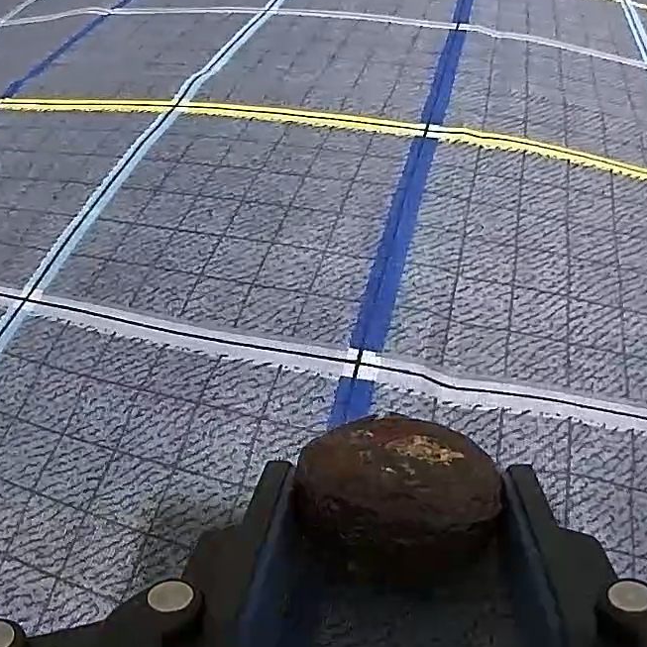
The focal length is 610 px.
How about the dark brown wrinkly fruit, does it exceed 20mm across? True or false? Answer: true
Give the depth of the dark brown wrinkly fruit relative to the camera. Give it in millimetres. Answer: 101mm
How far does the plaid tablecloth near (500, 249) sit from the dark brown wrinkly fruit near (397, 489) in millimetres? Answer: 98mm
